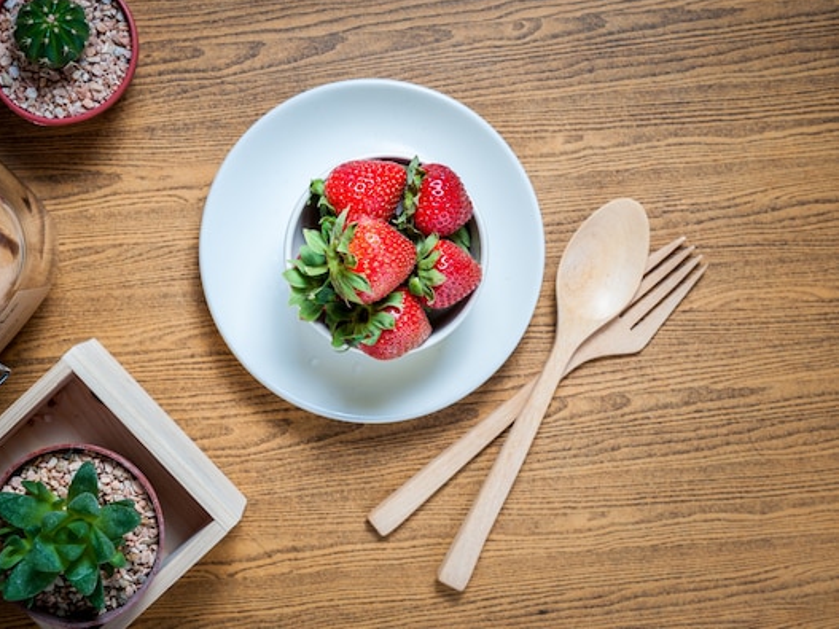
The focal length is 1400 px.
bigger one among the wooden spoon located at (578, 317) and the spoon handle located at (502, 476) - the wooden spoon
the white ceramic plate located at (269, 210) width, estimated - 150 millimeters
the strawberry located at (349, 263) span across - 36 millimeters
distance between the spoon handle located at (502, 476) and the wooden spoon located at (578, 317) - 80 millimeters
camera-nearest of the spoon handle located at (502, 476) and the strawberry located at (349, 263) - the strawberry
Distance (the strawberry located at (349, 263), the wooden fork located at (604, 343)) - 155 millimeters
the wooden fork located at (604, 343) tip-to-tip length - 193 millimeters
